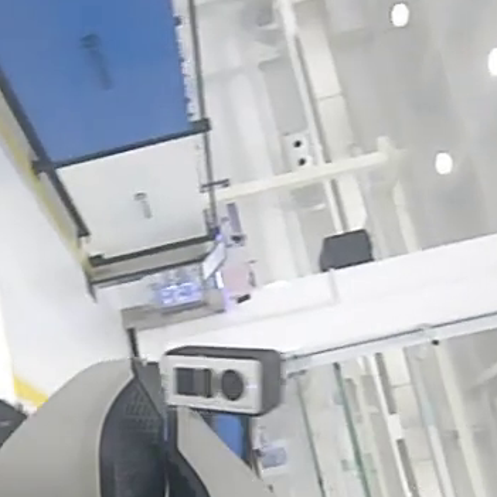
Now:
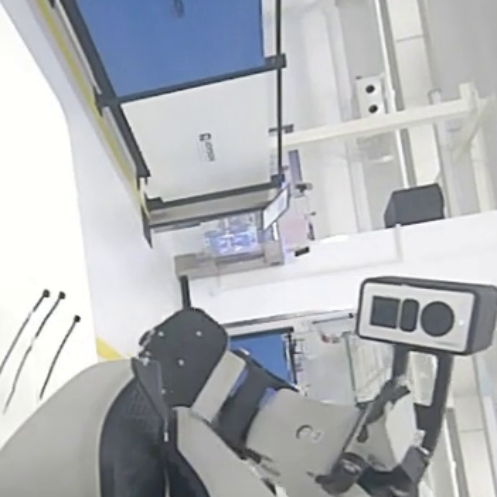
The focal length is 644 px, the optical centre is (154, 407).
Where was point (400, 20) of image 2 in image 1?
[319, 81]
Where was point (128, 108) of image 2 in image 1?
[64, 173]
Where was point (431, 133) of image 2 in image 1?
[355, 183]
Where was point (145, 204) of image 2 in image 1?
[87, 262]
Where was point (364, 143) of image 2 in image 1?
[297, 194]
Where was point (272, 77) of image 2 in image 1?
[199, 139]
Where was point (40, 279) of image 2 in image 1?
out of view
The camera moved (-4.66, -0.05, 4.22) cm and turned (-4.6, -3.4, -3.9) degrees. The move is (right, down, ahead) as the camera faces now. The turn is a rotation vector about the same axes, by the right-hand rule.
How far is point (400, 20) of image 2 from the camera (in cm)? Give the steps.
Match in image 1: (319, 81)
Lens distortion: small
With the camera's turn undone = (319, 81) rotated by (4.6, 3.4, 3.9) degrees = (394, 21)
Shift in x = 394 - 400 = -6 px, too small to triangulate
Estimated depth ≈ 473.8 cm
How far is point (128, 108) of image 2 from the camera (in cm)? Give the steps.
Match in image 1: (64, 173)
Lens distortion: small
With the camera's turn undone = (64, 173) rotated by (4.6, 3.4, 3.9) degrees = (119, 110)
Shift in x = 119 - 128 = -9 px, too small to triangulate
Estimated depth ≈ 337.8 cm
